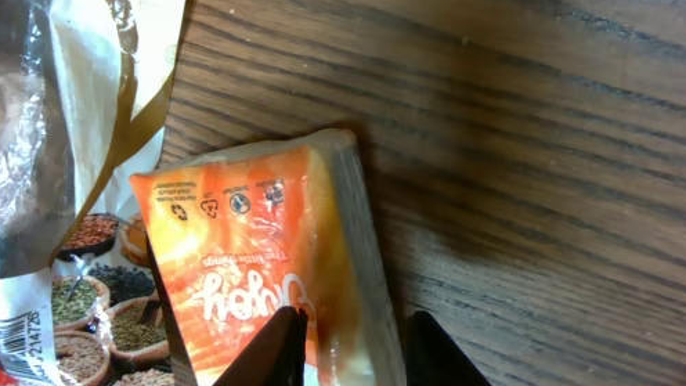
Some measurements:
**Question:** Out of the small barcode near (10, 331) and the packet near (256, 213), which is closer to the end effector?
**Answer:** the packet

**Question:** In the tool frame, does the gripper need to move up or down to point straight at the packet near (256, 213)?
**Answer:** up

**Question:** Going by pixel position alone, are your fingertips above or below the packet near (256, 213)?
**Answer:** below

